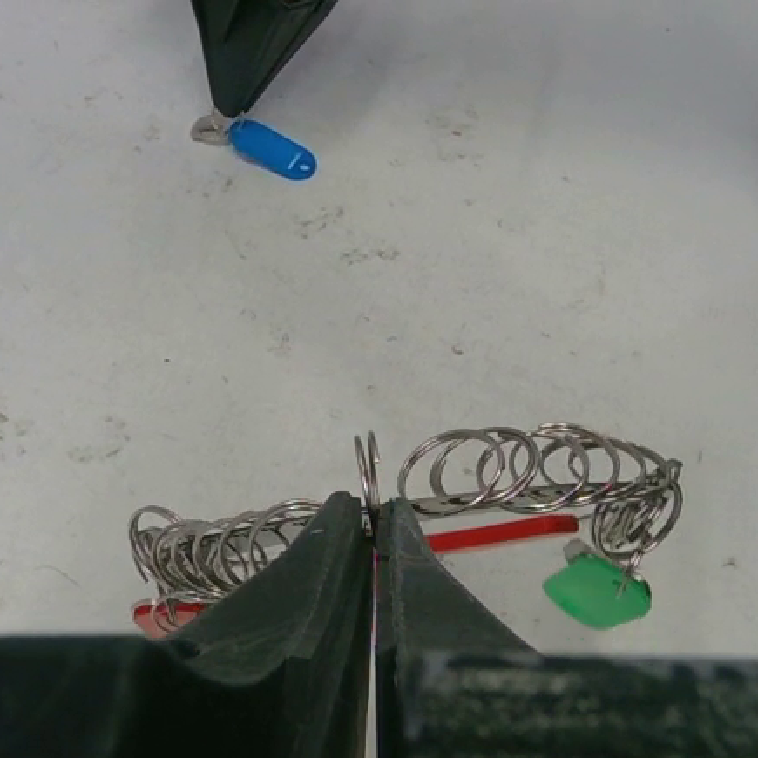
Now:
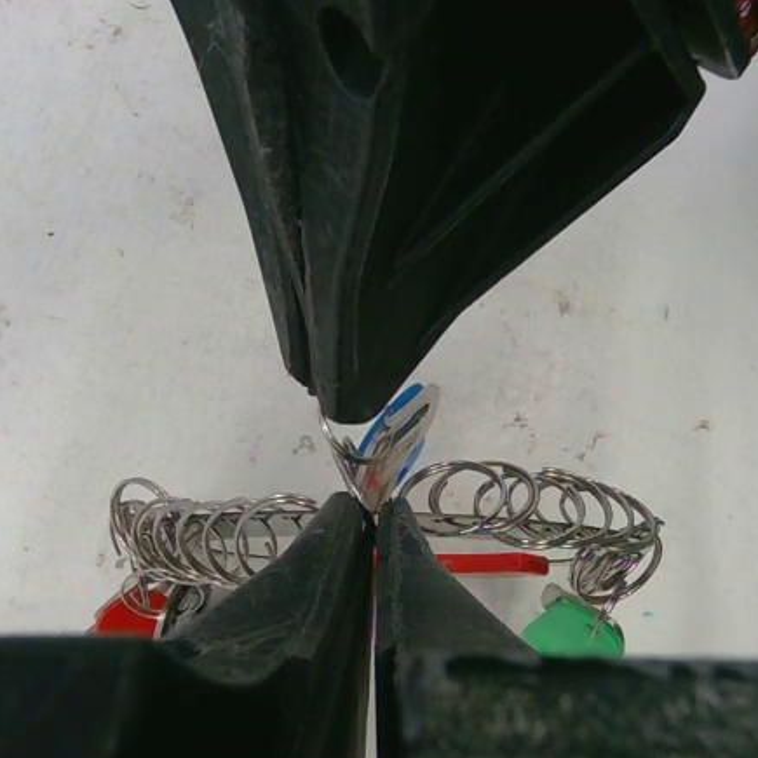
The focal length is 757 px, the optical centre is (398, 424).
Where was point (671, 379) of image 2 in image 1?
[703, 518]
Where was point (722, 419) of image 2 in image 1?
[747, 557]
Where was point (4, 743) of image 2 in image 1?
on the gripper
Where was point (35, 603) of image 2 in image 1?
hidden
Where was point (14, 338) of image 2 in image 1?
[133, 453]
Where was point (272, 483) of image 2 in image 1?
hidden
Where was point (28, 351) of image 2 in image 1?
[145, 464]
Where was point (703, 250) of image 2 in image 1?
[734, 399]
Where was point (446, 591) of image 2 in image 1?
on the gripper
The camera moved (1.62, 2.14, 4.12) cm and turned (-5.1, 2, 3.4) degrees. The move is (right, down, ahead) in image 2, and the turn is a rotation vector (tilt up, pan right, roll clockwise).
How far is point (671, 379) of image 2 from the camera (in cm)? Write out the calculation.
Same point in image 1: (703, 518)
Lens distortion: small
With the camera's turn undone = (703, 518) rotated by (5.1, -2, -3.4) degrees = (674, 432)
Shift in y = 432 - 379 = 53 px
Pixels from centre = 432 - 424 = 8 px
Depth = (focal length * move down - pixels from centre * move ahead) / shift = (757 * 2.14 - 8 * 4.12) / 53 = (1619.98 - 32.96) / 53 = 1587.02 / 53 = 29.9 cm
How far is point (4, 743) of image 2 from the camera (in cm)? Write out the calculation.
Same point in image 1: it moves with the camera, so can't triangulate
Depth ~ 3.1 cm
